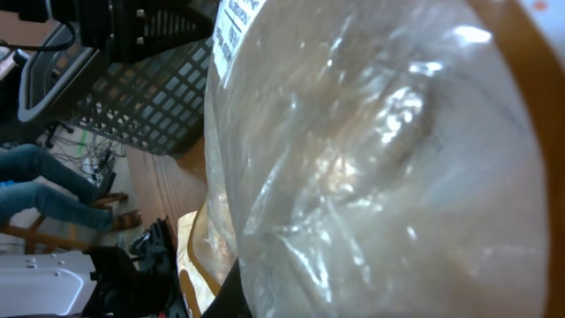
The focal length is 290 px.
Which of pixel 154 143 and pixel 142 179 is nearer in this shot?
pixel 154 143

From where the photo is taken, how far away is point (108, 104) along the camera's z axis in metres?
0.486

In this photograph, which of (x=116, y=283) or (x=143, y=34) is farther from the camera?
(x=116, y=283)

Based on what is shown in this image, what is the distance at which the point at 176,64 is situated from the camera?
1.689ft

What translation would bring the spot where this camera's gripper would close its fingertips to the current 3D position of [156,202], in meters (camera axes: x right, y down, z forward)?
(-0.275, 0.065, 0.542)

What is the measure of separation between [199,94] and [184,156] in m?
0.158

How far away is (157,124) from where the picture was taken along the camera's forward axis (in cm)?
56.7

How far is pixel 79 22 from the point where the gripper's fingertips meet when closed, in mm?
254

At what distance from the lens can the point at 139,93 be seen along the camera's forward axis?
50.7cm

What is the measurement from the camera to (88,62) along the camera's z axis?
42.6 centimetres

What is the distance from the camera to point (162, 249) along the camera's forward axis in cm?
53.2

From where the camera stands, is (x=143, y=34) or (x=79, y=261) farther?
(x=79, y=261)

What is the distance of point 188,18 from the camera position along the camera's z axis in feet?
0.790

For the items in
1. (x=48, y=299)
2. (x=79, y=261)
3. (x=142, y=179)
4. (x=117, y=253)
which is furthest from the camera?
(x=142, y=179)

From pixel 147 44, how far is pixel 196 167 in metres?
0.411

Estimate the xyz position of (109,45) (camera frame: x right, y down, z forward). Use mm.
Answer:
(-135, -89, 226)

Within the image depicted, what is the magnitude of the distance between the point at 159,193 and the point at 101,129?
0.197 metres

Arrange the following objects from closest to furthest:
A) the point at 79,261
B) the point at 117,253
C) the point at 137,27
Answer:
the point at 137,27 → the point at 79,261 → the point at 117,253

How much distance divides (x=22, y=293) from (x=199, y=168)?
1.139ft

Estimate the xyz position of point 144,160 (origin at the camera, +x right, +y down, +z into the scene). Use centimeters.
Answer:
(-35.0, 0.7, 73.6)

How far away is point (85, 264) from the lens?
362 mm

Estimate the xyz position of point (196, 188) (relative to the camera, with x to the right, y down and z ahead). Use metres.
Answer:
(-0.173, 0.064, 0.592)

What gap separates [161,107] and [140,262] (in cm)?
29.9

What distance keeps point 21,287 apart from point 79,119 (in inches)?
10.48

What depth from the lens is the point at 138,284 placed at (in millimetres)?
406

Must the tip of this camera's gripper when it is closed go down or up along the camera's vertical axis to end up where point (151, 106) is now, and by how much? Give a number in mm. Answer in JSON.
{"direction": "up", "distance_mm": 131}
